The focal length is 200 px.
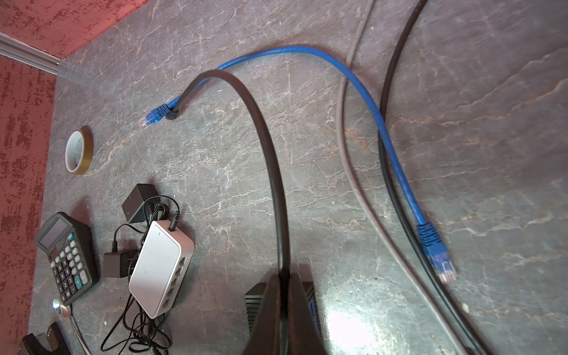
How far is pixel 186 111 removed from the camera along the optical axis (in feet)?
1.012

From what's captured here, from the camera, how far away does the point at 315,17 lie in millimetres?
228

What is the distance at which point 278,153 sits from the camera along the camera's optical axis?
234mm

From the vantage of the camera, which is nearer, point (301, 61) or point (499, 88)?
point (499, 88)

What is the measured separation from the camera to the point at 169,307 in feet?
0.913

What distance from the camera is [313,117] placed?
0.219 metres

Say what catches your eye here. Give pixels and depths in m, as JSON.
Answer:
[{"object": "calculator", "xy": [66, 255], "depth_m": 0.384}, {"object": "white switch", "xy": [160, 264], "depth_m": 0.269}]

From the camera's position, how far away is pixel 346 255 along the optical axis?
19.2cm

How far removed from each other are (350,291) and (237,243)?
136mm

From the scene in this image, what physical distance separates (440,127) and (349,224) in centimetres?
11.1

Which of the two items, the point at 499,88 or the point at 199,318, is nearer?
the point at 499,88

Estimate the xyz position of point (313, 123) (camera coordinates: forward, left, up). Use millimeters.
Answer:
(218, -36, 50)

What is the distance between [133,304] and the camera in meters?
0.323

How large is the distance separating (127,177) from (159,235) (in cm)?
15.7

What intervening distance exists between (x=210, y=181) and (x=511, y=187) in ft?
0.972

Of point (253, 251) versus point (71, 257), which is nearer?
point (253, 251)

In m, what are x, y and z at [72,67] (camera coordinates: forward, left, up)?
(0.512, 0.536, 0.252)

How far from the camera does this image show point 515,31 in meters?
0.154
